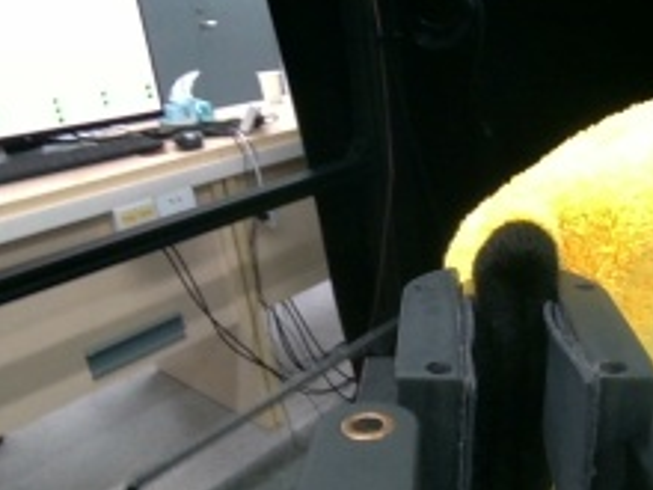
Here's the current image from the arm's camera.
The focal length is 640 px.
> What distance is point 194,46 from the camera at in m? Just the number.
4.59
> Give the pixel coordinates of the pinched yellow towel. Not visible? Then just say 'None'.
633,230
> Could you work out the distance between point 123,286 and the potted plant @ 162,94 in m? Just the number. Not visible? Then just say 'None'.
None
